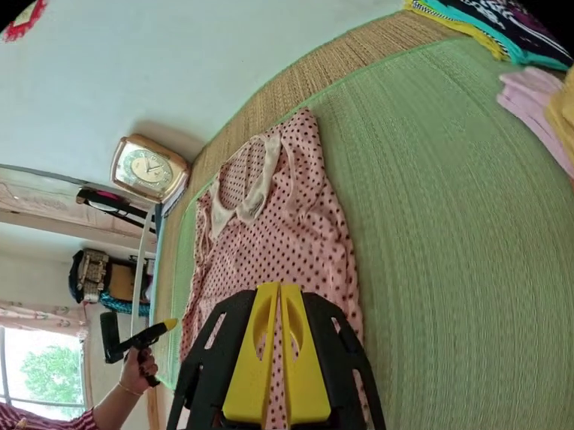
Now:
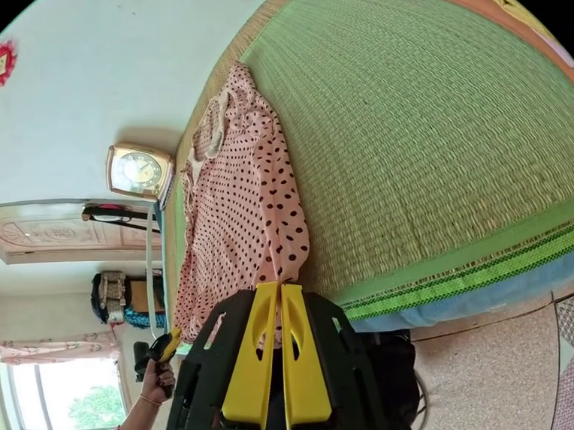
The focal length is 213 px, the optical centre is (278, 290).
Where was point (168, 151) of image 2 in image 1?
[185, 159]
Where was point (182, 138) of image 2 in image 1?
[204, 149]
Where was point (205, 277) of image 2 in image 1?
hidden
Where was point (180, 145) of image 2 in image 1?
[201, 156]
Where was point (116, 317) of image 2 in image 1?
[90, 298]
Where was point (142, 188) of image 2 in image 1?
[147, 187]
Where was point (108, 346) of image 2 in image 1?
[77, 324]
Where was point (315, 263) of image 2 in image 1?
out of view
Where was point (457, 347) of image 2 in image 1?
out of view
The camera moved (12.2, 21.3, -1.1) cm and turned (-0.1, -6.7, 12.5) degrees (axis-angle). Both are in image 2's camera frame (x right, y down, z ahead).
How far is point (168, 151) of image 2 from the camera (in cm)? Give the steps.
Match in image 1: (185, 159)
Lens distortion: too large to triangulate
Depth ≈ 92.6 cm
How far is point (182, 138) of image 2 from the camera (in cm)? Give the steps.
Match in image 1: (204, 149)
Lens distortion: too large to triangulate
Depth ≈ 86.8 cm
